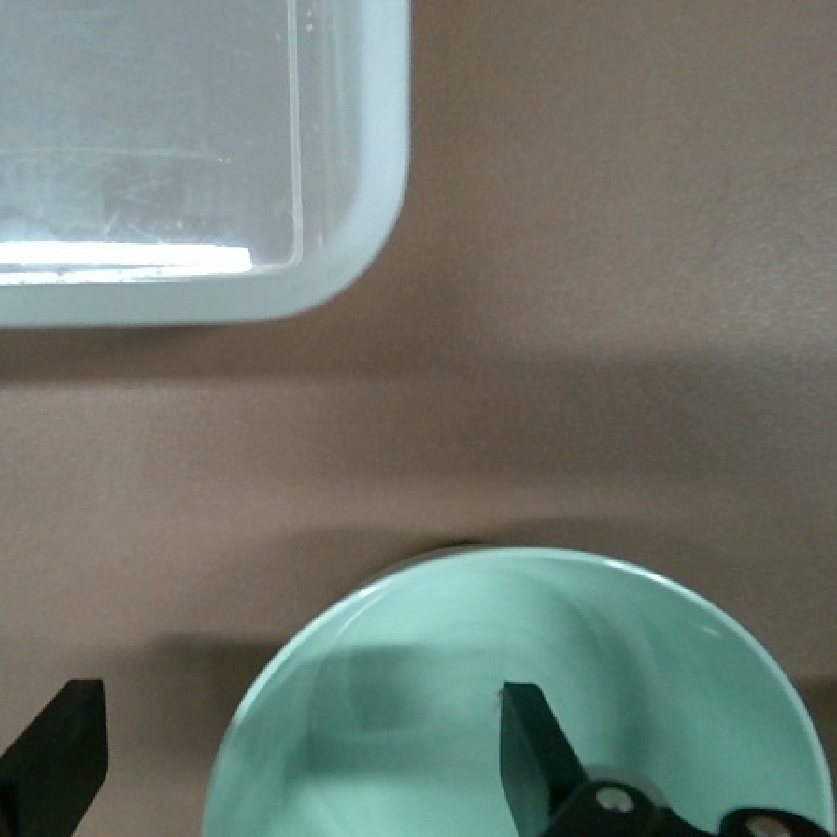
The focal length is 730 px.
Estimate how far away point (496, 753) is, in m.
0.18
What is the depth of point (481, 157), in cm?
16.0
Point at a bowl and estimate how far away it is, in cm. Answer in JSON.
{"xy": [397, 783], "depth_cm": 17.7}
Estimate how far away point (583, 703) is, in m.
0.17
